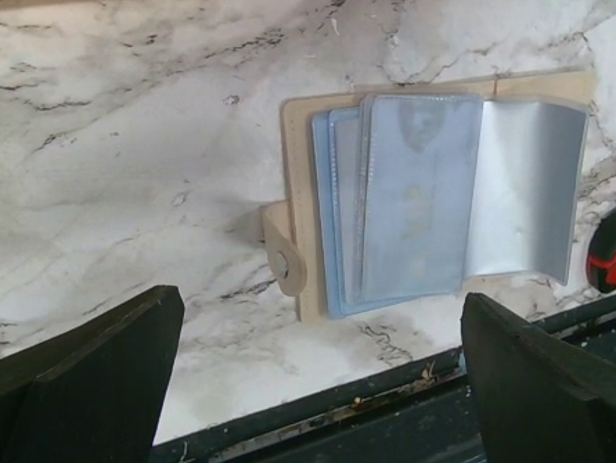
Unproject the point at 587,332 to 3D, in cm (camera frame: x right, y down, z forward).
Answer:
(18.1, 6.5, 33.9)

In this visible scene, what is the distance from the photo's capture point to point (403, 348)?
287 millimetres

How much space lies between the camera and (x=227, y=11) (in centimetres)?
20.2

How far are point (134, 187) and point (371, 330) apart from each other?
0.135m

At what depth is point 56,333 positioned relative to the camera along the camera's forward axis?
8.69 inches

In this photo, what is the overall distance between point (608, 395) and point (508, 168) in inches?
8.20

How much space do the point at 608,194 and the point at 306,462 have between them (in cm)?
22.8

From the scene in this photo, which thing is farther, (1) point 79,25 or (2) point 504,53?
(2) point 504,53

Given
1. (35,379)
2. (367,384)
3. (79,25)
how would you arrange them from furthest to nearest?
1. (367,384)
2. (79,25)
3. (35,379)

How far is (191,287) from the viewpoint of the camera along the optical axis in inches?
9.20

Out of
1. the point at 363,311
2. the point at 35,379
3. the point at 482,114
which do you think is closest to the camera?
the point at 35,379

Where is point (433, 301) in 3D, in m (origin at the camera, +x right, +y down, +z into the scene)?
(0.067, 0.037, 0.284)

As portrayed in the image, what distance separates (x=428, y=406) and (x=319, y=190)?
0.158 meters

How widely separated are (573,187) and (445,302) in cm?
8.8

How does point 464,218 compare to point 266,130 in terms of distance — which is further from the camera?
point 464,218

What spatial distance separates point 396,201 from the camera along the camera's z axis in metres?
0.241

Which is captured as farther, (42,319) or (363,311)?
(363,311)

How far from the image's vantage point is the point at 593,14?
0.258 m

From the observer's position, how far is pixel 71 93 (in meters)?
0.194

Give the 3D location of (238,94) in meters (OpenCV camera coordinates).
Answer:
(-0.027, -0.053, 0.214)

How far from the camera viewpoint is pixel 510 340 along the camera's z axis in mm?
104

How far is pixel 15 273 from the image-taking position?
0.682ft

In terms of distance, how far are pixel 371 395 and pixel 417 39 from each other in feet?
0.608
